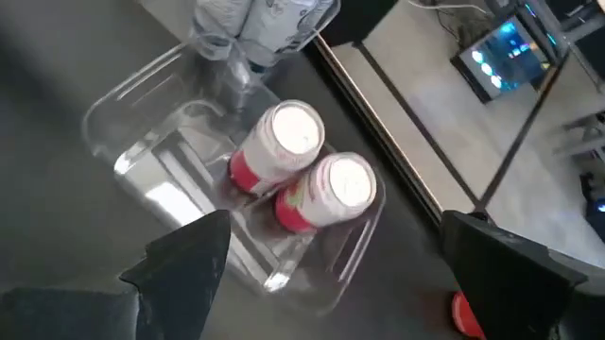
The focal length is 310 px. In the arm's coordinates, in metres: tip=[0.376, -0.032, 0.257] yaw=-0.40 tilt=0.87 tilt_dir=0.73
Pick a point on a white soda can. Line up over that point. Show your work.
White soda can: at (278, 150)
Spot straight below the gripper: (205, 275)
Offset right in the picture ≈ 0.031 m
Offset up in the picture ≈ 0.101 m
Picture right, in the arm's axes = (cos(yaw), sin(yaw)) = (cos(-0.40), sin(-0.40)) = (0.921, -0.389)
Picture up, in the arm's axes = (-sin(yaw), cos(yaw)) = (0.389, 0.921)
Move = offset right × picture right + offset up × picture up = 0.031 × (0.921, -0.389) + 0.101 × (0.389, 0.921) = (0.068, 0.081) m
Target = tip + move = (0.376, -0.032) + (0.068, 0.081) = (0.444, 0.049) m
Distance to move = √(0.068² + 0.081²) = 0.106 m
Lined up before moving (within 0.02 m)? 0.106 ≥ 0.02, so no
